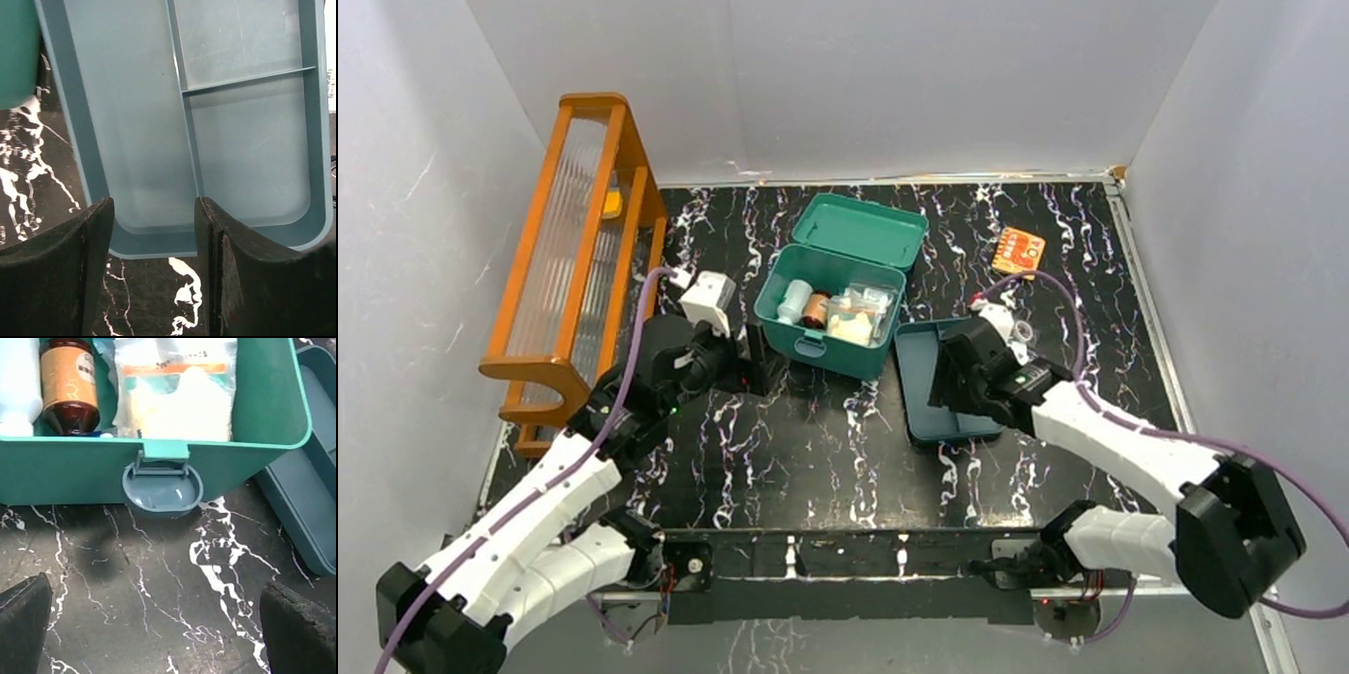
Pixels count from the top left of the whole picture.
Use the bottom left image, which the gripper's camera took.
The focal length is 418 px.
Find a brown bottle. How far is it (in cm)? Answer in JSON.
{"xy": [70, 386], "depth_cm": 31.3}
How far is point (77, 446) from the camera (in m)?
0.224
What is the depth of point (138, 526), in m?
0.353
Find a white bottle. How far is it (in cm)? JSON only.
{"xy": [6, 370], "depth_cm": 30.0}
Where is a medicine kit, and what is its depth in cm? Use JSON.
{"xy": [70, 476], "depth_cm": 26.7}
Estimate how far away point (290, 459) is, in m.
0.421
